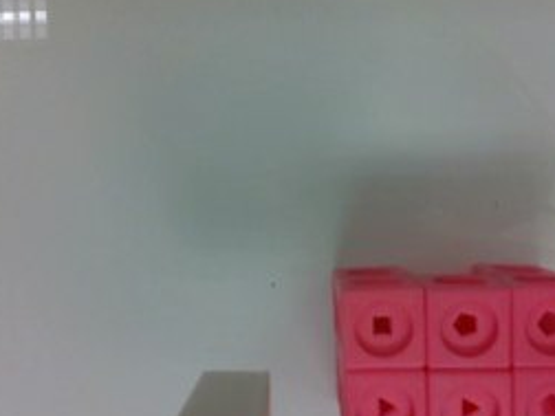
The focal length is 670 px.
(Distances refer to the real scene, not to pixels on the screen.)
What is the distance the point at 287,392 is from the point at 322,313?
0.024 metres

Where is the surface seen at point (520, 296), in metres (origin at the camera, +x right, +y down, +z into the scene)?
(0.054, 0.020, 0.150)

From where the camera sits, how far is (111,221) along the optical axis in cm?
18.9

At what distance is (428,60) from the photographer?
0.184 m

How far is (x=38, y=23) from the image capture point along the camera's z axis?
0.616 feet

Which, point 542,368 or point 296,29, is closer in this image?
point 542,368

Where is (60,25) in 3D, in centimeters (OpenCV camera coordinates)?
(-5.9, -4.9, 18.8)

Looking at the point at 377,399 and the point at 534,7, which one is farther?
the point at 534,7

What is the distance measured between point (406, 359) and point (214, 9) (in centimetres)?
10.5

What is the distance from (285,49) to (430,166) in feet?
0.168

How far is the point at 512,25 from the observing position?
0.602 feet

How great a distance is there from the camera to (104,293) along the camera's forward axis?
0.621ft

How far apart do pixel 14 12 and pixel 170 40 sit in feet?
0.140

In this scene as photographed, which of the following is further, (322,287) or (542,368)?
(322,287)

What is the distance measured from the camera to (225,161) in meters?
0.187

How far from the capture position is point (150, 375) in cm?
19.0

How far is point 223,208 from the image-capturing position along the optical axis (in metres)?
0.188

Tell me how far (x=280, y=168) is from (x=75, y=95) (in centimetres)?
5.9

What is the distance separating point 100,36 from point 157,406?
103 millimetres

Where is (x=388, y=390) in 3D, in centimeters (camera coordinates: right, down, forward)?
(2.5, 4.1, 15.2)

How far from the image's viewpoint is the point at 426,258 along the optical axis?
0.611 ft
